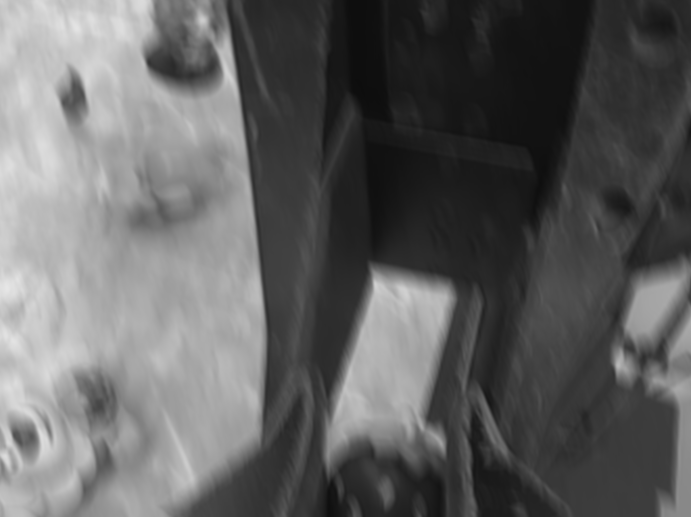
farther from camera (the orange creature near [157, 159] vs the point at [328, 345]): the orange creature near [157, 159]
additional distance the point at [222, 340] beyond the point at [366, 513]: 11.4 inches
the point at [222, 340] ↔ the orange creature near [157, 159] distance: 3.9 inches
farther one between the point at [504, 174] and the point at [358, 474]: the point at [504, 174]
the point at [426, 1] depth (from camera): 6.1 inches
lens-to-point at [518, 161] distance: 6.9 inches
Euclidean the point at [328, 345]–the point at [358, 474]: 2.1 inches
